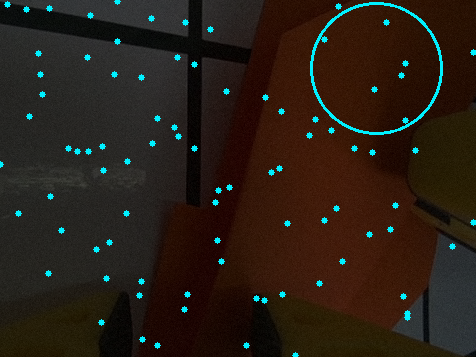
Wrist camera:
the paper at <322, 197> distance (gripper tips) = 3.5 cm.
